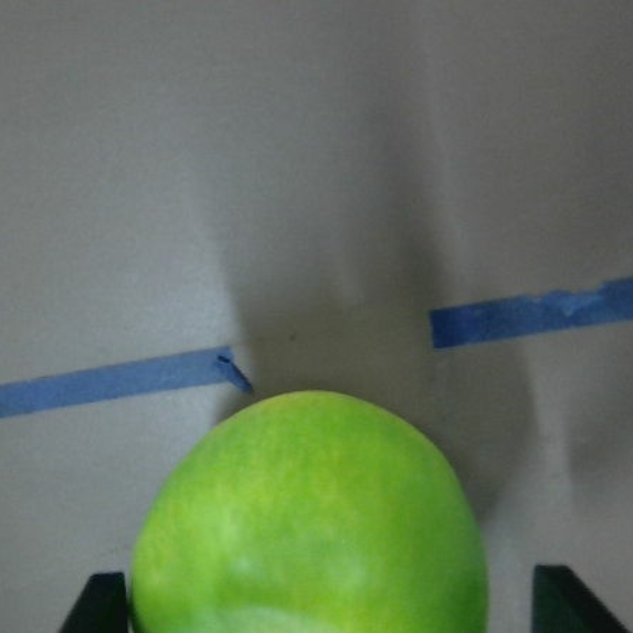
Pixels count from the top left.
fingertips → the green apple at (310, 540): 49 mm
